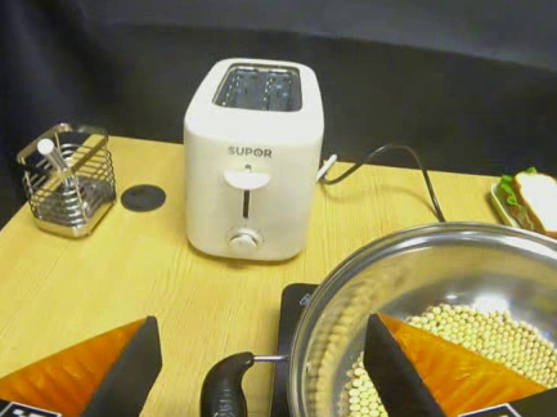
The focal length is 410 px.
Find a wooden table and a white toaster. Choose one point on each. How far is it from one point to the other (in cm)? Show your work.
Wooden table: pixel (62, 300), depth ~ 30.2 cm
White toaster: pixel (254, 160), depth ~ 32.5 cm
Gap in the image plane ~ 21.9 cm
Depth gap = 32.5 - 30.2 = 2.3 cm
Total distance = sqrt(gap in the image plane**2 + depth gap**2) = sqrt(21.9**2 + 2.3**2) = 22.0 cm
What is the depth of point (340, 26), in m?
0.56
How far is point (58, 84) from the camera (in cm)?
59.5
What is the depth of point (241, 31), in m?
0.56
